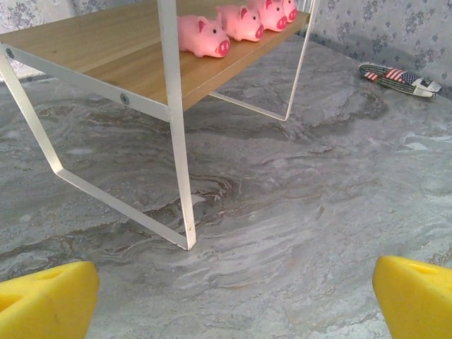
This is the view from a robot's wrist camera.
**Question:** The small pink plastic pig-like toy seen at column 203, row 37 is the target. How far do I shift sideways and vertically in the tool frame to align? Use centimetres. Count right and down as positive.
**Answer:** (-2.4, -7.3)

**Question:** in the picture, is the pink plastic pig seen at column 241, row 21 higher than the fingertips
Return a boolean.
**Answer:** True

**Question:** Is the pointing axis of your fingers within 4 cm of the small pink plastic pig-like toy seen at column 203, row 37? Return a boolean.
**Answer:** False

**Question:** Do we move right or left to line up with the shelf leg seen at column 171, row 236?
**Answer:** left

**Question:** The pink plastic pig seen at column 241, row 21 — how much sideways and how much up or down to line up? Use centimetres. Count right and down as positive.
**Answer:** (0.7, -8.5)

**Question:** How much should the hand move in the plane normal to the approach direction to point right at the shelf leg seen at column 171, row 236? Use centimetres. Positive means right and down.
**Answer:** (-6.2, 11.3)

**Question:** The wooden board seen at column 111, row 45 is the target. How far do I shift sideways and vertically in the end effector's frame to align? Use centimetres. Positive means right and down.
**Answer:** (-10.5, -6.6)

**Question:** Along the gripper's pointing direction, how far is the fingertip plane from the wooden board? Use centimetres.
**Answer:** 18.9

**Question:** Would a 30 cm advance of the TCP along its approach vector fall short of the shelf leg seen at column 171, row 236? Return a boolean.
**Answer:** False

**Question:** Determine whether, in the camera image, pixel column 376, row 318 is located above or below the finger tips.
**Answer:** Below

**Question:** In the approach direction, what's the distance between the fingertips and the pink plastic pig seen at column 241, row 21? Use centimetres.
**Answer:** 21.2

